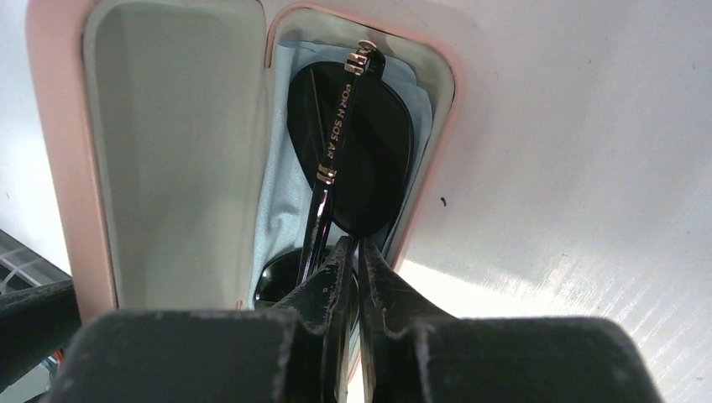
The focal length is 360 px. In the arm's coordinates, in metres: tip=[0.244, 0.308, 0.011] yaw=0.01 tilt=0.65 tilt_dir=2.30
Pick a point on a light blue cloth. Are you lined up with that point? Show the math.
Light blue cloth: at (275, 168)
Spot straight below the gripper: (359, 237)
Offset right in the image ~ -0.031 m
Offset up in the image ~ 0.029 m
Image right, in the arm's axes = (cos(yaw), sin(yaw)) = (cos(0.01), sin(0.01)) = (1.000, 0.010)
Image up, in the arm's axes = (-sin(yaw), cos(yaw)) = (-0.010, 1.000)
Move = offset right * image right + offset up * image up = -0.031 * (1.000, 0.010) + 0.029 * (-0.010, 1.000) = (-0.031, 0.029) m
New position = tip + move = (0.244, 0.308) + (-0.031, 0.029) = (0.213, 0.337) m
Distance to move = sqrt((-0.031)**2 + 0.029**2) = 0.042 m
Lined up (within 0.02 m)? 0.042 >= 0.02, so no
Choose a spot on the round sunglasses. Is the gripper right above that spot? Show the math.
Round sunglasses: at (377, 151)
Spot straight below the gripper: (359, 237)
Offset right in the image ~ 0.012 m
Offset up in the image ~ 0.042 m
Image right, in the arm's axes = (cos(yaw), sin(yaw)) = (cos(0.01), sin(0.01)) = (1.000, 0.010)
Image up, in the arm's axes = (-sin(yaw), cos(yaw)) = (-0.010, 1.000)
Move = offset right * image right + offset up * image up = 0.012 * (1.000, 0.010) + 0.042 * (-0.010, 1.000) = (0.012, 0.042) m
New position = tip + move = (0.244, 0.308) + (0.012, 0.042) = (0.256, 0.350) m
Distance to move = sqrt(0.012**2 + 0.042**2) = 0.044 m
Lined up (within 0.02 m)? 0.044 >= 0.02, so no
